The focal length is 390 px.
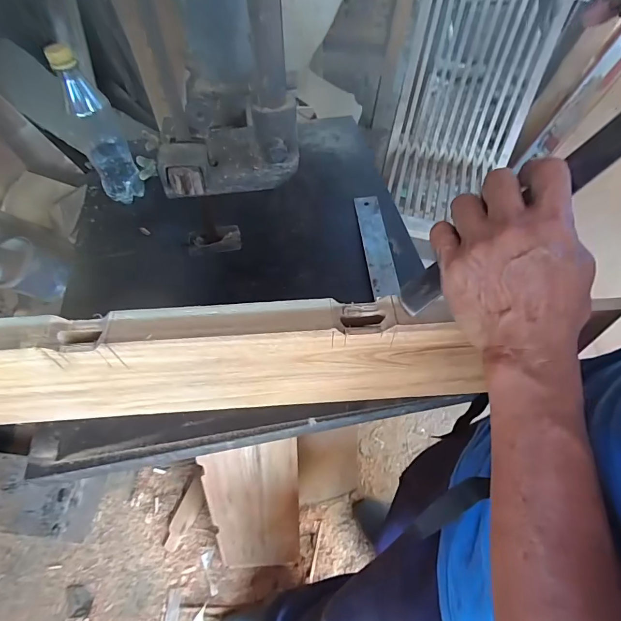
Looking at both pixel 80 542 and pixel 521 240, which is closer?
pixel 521 240

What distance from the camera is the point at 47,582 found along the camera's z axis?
1.054m

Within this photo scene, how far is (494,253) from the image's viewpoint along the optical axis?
0.787 feet

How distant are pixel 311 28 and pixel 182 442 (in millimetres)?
1077

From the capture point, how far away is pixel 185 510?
1.140 metres

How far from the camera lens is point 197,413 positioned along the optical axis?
42.1 cm

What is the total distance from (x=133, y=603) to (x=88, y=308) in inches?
37.69

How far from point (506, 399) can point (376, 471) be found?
1.064 meters

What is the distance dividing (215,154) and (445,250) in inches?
13.53

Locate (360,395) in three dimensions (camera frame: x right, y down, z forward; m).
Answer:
(0.054, 0.092, 0.420)

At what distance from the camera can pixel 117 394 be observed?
14.78 inches

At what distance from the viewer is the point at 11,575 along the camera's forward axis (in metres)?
1.064

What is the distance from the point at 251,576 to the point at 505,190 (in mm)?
1181

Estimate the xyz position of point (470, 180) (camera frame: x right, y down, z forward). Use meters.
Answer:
(0.569, -0.462, 1.375)

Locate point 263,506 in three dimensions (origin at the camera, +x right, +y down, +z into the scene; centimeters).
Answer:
(-11.1, 46.0, 90.5)

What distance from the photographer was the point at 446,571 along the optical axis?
1.367 feet

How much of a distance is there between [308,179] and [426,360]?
42.8 centimetres

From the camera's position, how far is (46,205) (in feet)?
5.433

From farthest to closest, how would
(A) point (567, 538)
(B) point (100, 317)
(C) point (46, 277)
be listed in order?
(C) point (46, 277), (B) point (100, 317), (A) point (567, 538)

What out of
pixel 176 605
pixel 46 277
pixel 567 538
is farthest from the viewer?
pixel 46 277

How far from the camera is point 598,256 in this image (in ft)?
3.403

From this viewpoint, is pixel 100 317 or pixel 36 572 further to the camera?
pixel 36 572

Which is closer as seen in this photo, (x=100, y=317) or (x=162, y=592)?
(x=100, y=317)
